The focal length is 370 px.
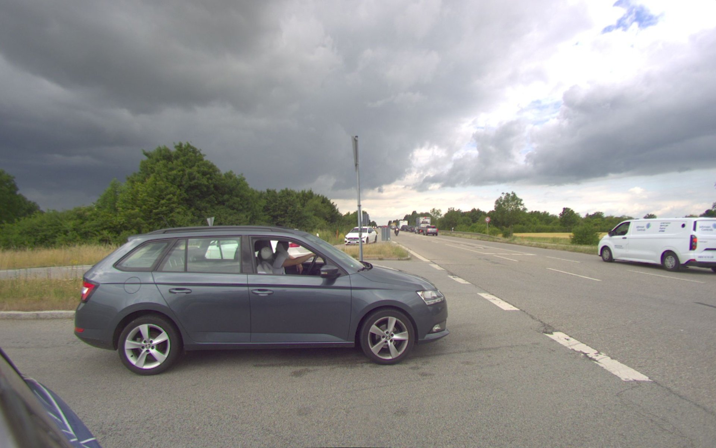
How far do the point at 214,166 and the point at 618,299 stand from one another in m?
36.9

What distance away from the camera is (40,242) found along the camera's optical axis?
1064 inches

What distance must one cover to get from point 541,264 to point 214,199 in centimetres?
3003

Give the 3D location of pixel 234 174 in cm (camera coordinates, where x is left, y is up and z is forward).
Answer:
(1236, 489, 3904)

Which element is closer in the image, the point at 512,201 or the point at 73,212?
the point at 73,212

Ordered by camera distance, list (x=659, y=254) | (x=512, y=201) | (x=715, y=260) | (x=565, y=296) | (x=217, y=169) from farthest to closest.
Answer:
1. (x=512, y=201)
2. (x=217, y=169)
3. (x=659, y=254)
4. (x=715, y=260)
5. (x=565, y=296)

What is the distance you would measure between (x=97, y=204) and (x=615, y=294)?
38.2 metres

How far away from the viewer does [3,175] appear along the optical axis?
31.1 m

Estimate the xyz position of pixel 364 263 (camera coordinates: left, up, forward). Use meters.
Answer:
(-0.15, -0.50, 4.72)

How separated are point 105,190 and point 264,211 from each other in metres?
16.4

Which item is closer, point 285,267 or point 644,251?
point 285,267

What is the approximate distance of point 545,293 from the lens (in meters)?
8.26

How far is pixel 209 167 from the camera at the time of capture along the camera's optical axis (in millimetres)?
36489

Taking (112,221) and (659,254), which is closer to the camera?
(659,254)

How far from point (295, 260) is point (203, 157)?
36190 mm

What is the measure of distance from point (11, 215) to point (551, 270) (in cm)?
3991

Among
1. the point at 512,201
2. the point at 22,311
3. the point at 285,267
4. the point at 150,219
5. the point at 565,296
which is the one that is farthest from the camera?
the point at 512,201

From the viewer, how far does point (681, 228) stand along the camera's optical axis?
1297 centimetres

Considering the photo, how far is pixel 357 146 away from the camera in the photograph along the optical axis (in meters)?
8.09

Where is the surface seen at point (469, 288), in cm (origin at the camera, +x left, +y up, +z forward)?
(-278, -151, 883)

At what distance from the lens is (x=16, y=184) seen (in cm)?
3197

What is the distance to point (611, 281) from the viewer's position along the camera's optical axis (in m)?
10.3

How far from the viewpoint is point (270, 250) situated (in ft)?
13.9
